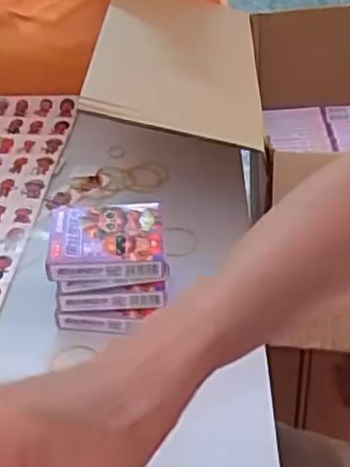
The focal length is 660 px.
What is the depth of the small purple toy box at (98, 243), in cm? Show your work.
Opposite edges: (47, 247), (164, 245)
Physical size ≈ 9.5 cm
Size in pixels = √((164 - 47)² + (247 - 245)²) = 117 px
Distance = focal length × physical size / size in pixels = 660 × 9.5 / 117 = 53.6 cm
